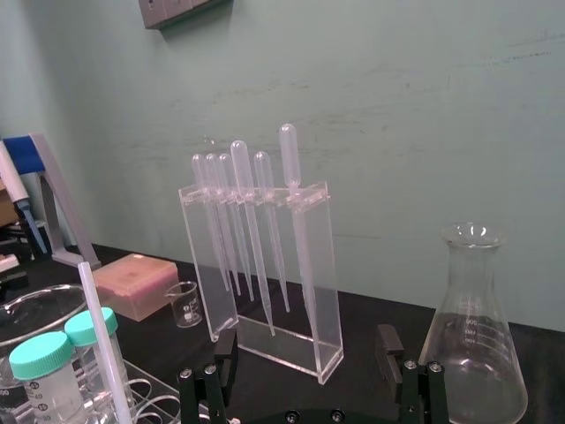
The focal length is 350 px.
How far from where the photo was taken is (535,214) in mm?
556

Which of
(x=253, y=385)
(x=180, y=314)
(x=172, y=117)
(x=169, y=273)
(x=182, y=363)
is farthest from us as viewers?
(x=172, y=117)

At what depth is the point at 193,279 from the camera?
1.948ft

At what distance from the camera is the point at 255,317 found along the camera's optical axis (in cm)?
46.4

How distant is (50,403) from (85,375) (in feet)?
0.087

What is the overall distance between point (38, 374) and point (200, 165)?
0.717 feet

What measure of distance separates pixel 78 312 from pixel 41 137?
529mm

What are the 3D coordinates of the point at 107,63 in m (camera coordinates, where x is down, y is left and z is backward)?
(-0.470, 0.544, -1.048)

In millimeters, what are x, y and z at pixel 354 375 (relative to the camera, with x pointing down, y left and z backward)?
(154, -67, -337)

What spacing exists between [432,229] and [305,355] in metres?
0.407

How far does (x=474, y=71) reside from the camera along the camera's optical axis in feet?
1.775

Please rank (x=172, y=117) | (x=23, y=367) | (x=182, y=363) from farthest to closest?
(x=172, y=117) > (x=182, y=363) > (x=23, y=367)

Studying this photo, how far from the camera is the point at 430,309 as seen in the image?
41.9 centimetres

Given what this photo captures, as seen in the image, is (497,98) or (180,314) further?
(497,98)

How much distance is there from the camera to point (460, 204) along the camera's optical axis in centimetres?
61.6

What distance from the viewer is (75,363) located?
10.12 inches

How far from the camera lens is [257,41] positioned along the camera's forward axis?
73.7 centimetres

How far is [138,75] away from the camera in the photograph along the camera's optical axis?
0.986 m

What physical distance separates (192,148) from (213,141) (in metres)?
0.090

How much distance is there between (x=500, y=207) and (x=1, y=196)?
6.418 ft

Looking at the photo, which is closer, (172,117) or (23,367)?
(23,367)

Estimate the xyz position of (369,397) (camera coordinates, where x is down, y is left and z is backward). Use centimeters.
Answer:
(16.2, -7.5, -30.9)

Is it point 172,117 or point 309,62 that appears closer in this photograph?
point 309,62
